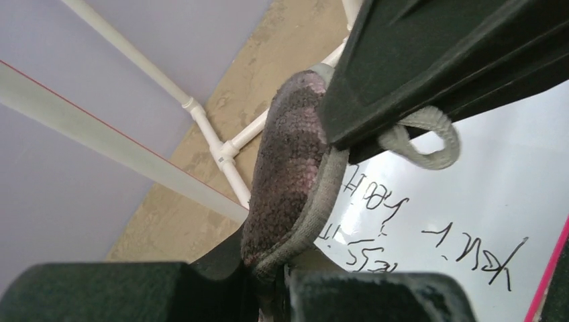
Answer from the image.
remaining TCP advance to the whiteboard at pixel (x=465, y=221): 10.3 centimetres
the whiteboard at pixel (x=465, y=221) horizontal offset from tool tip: 22.9 centimetres to the right
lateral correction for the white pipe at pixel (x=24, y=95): 17.7 centimetres to the left
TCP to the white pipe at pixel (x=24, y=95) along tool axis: 8.8 centimetres
